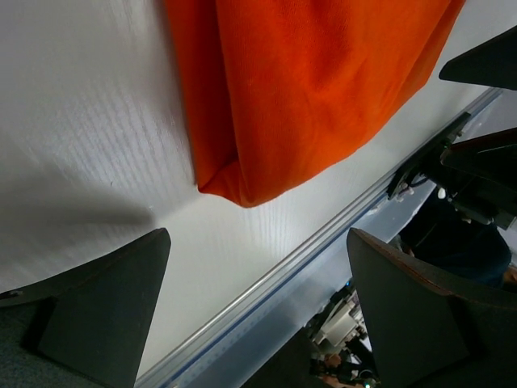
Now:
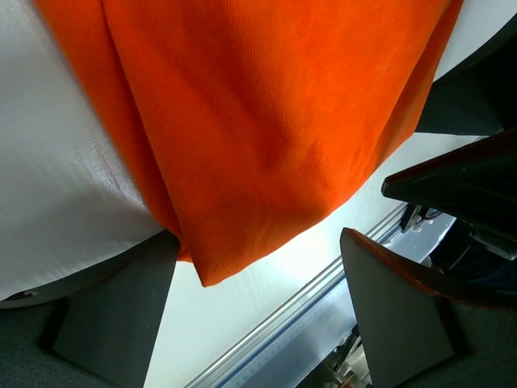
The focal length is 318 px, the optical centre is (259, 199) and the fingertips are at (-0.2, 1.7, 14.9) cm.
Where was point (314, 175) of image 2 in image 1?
[354, 102]
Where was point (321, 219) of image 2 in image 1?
[348, 154]
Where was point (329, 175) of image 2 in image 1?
[365, 105]
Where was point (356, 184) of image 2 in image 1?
[379, 124]
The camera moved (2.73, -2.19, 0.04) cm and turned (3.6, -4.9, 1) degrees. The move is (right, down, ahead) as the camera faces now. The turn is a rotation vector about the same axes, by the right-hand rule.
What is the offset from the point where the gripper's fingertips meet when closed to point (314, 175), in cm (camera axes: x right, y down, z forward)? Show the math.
In image 1: (354, 102)
Lens distortion: small
With the camera's turn undone = (354, 102) rotated by (-3.6, 4.9, -1) degrees = (381, 119)
Parallax in x = 381 - 314 = 67 px
Pixels from centre = 381 - 259 = 122 px
Depth = (focal length * move right - pixels from centre * move ahead) / parallax = (318 * 2.73 - 122 * 0.04) / 67 = (868.14 - 4.88) / 67 = 863.26 / 67 = 12.9 cm
Right of the camera = (x - centre x) * depth / focal length = (314 - 259) * 12.9 / 318 = 2.2 cm
Down from the camera = (y - centre y) * depth / focal length = (175 - 199) * 12.9 / 318 = -1.0 cm
From the fingertips = (right, down, depth) - fingertips = (2.2, -1.0, 12.9) - (-0.2, 1.7, 14.9) = (2.4, -2.7, -2.0) cm
Between the fingers? no
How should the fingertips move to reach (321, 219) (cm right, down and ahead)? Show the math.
In image 1: (348, 154)
Lens distortion: small
With the camera's turn undone = (348, 154) rotated by (-3.6, 4.9, -1) degrees = (377, 171)
Parallax in x = 377 - 321 = 56 px
Pixels from centre = 377 - 259 = 118 px
Depth = (focal length * move right - pixels from centre * move ahead) / parallax = (318 * 2.73 - 118 * 0.04) / 56 = (868.14 - 4.72) / 56 = 863.42 / 56 = 15.4 cm
Right of the camera = (x - centre x) * depth / focal length = (321 - 259) * 15.4 / 318 = 3.0 cm
Down from the camera = (y - centre y) * depth / focal length = (219 - 199) * 15.4 / 318 = 1.0 cm
From the fingertips = (right, down, depth) - fingertips = (3.0, 1.0, 15.4) - (-0.2, 1.7, 14.9) = (3.2, -0.7, 0.5) cm
Between the fingers? maybe
